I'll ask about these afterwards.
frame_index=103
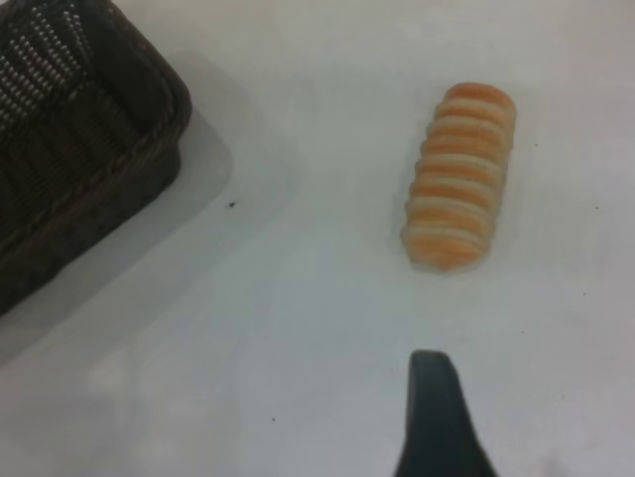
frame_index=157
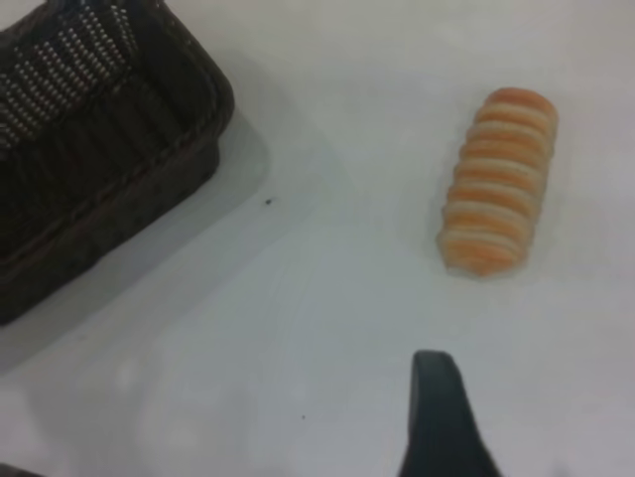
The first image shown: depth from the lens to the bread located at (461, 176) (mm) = 421
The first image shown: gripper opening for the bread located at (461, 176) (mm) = 65
